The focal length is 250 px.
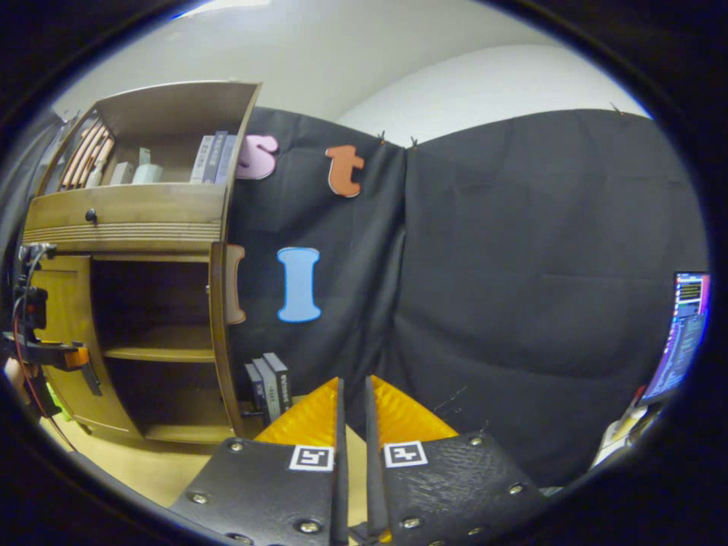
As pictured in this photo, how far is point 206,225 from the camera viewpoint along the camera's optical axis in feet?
1.084

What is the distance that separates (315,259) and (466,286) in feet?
1.672

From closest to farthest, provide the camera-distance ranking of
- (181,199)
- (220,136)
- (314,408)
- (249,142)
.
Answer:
(314,408) < (181,199) < (220,136) < (249,142)

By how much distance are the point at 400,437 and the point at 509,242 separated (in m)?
0.730

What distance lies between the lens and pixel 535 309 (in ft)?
1.790

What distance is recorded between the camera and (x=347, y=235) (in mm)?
888

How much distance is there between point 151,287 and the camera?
1.616 ft

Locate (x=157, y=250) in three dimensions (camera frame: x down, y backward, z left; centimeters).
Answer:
(-4.4, -28.4, 32.7)

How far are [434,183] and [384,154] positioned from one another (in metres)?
0.300

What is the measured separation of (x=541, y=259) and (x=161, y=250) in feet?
2.829

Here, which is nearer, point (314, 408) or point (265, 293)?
point (314, 408)

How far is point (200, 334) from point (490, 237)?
87.6cm

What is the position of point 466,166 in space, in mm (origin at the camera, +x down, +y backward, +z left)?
(-459, -790, -397)

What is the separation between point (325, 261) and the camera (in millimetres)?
837

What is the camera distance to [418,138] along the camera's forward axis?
1151 millimetres

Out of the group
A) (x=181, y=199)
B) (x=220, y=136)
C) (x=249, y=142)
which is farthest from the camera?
(x=249, y=142)

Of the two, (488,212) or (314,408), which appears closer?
(314,408)

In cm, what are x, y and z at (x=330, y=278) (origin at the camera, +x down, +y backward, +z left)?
(2.3, -84.5, 11.8)

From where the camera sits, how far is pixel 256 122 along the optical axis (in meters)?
0.724

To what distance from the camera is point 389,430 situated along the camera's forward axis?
0.079 metres

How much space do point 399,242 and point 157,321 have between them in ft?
2.981

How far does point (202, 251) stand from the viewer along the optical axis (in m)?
0.332

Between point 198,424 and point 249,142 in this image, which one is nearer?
point 198,424
